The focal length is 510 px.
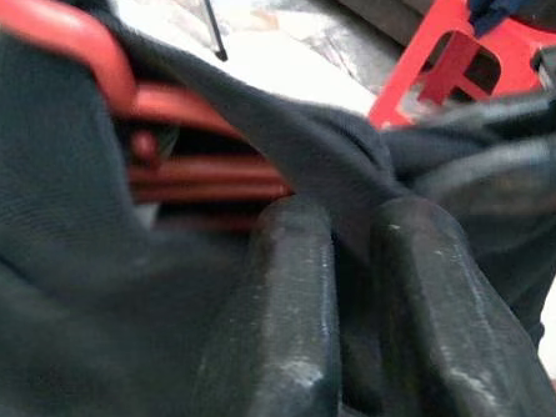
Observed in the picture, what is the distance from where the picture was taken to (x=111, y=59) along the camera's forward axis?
0.087m

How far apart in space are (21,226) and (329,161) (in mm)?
59

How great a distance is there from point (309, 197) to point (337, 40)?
1.286m

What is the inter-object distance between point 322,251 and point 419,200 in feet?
0.076

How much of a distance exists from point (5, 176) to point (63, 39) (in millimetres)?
28

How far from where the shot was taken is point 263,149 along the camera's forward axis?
0.099 m

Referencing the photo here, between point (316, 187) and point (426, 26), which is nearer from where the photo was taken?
point (316, 187)

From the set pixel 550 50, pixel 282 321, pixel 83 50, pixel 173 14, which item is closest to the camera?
pixel 282 321

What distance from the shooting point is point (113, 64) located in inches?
3.44

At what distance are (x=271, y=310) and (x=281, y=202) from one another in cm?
3.0

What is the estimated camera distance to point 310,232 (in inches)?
3.06

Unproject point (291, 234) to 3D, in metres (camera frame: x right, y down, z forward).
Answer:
(0.002, 0.004, 0.076)

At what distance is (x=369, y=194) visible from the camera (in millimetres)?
100

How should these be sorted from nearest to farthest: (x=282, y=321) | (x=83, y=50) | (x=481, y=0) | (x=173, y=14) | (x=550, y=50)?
(x=282, y=321)
(x=83, y=50)
(x=550, y=50)
(x=481, y=0)
(x=173, y=14)

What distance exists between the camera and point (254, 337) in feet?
0.193

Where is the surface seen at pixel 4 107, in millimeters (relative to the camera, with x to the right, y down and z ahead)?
(-47, -18, 89)

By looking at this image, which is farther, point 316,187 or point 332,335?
point 316,187

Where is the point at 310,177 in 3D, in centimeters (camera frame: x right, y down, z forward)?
(0.7, -0.6, 10.0)

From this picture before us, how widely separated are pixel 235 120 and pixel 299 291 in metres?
0.043

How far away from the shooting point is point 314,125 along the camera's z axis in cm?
9.7

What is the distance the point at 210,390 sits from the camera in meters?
0.058

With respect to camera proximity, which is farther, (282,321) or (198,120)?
(198,120)

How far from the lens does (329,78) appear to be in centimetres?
119.0
